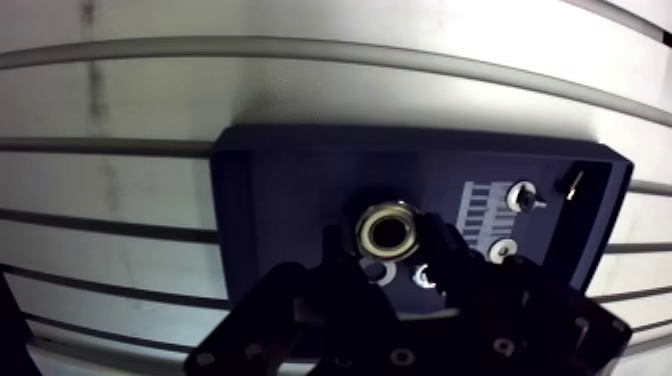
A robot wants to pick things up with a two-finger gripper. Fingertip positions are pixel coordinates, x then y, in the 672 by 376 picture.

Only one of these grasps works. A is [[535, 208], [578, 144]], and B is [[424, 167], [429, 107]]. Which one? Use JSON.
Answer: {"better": "B", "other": "too_narrow"}

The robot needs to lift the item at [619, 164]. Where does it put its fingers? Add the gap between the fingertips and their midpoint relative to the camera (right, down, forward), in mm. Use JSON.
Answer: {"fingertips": [[463, 102], [463, 177]], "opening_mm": 36, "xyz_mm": [67, -24, 170]}

